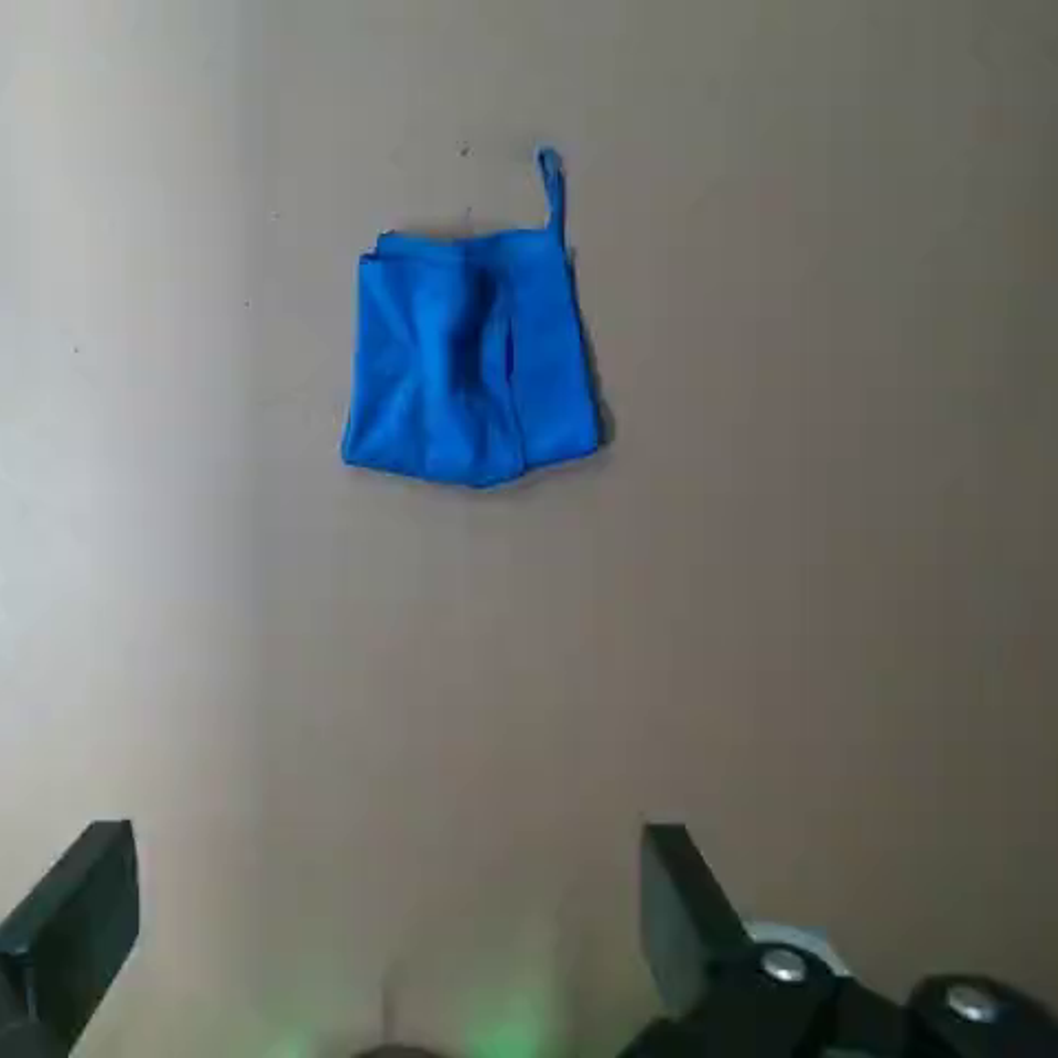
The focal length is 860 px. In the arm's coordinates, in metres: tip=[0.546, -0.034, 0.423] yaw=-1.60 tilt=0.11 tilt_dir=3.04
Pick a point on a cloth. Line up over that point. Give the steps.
Cloth: pixel (470, 395)
Going straight down, the gripper lands at: (434, 479)
Error right in the image ≈ 0.023 m
Error up in the image ≈ 0.053 m
Image right, in the arm's axes = (cos(yaw), sin(yaw)) = (cos(-1.60), sin(-1.60)) = (-0.029, -1.000)
Image up, in the arm's axes = (-sin(yaw), cos(yaw)) = (1.000, -0.029)
Move = error right * image right + error up * image up = 0.023 * (-0.029, -1.000) + 0.053 * (1.000, -0.029) = (0.052, -0.025) m
New position = tip + move = (0.546, -0.034) + (0.052, -0.025) = (0.598, -0.059) m
Length of the move = sqrt(0.052^2 + (-0.025)^2) = 0.058 m
Already lined up (within 0.02 m)? 0.058 >= 0.02, so no
